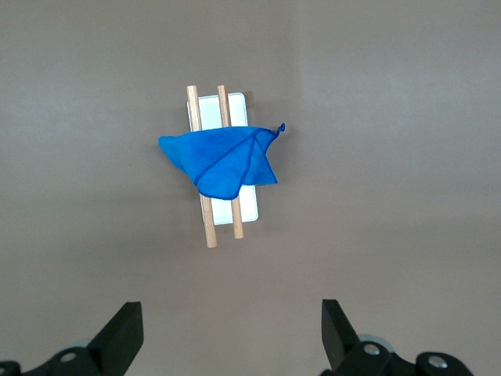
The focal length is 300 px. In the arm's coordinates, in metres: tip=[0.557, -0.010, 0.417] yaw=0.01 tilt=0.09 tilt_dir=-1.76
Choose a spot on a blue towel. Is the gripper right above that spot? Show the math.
Blue towel: at (221, 160)
Where the gripper would land: (251, 187)
Offset right in the picture ≈ -0.038 m
Offset up in the picture ≈ 0.060 m
Picture right, in the arm's axes = (cos(yaw), sin(yaw)) = (cos(0.01), sin(0.01)) = (1.000, 0.010)
Picture up, in the arm's axes = (-sin(yaw), cos(yaw)) = (-0.010, 1.000)
Move = offset right × picture right + offset up × picture up = -0.038 × (1.000, 0.010) + 0.060 × (-0.010, 1.000) = (-0.039, 0.060) m
New position = tip + move = (0.557, -0.010) + (-0.039, 0.060) = (0.518, 0.050) m
Distance to move = √((-0.039)² + 0.060²) = 0.072 m
Lined up (within 0.02 m)? 0.072 ≥ 0.02, so no
